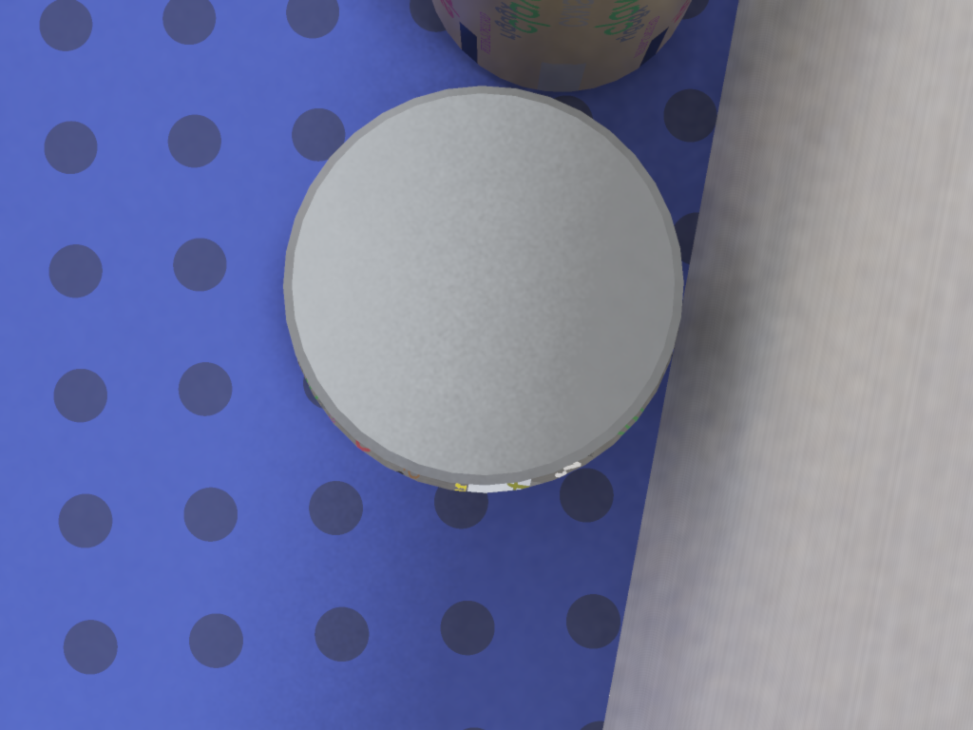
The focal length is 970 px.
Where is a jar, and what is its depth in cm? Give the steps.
Position in the image: (483, 289)
Endpoints: (293, 342), (675, 235)
Span in pixels = √((675 − 293)² + (342 − 235)²) = 397 px
Physical span ≈ 7.2 cm
Distance = focal length × physical span ÷ span in pixels = 970 × 7.2 ÷ 397 = 17.6 cm
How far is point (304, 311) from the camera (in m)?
0.17
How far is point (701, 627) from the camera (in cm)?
18.6
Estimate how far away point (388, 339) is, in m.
0.17
